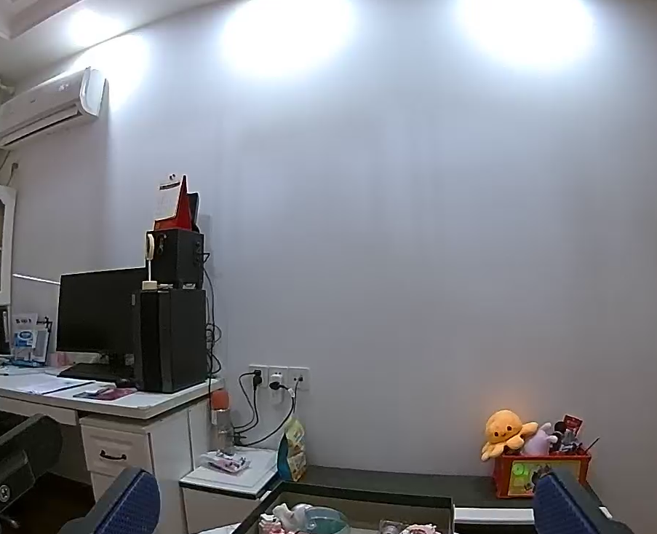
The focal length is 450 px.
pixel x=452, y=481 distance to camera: 144 centimetres
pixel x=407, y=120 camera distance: 167 centimetres
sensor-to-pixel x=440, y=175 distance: 161 centimetres
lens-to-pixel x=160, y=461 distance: 126 centimetres
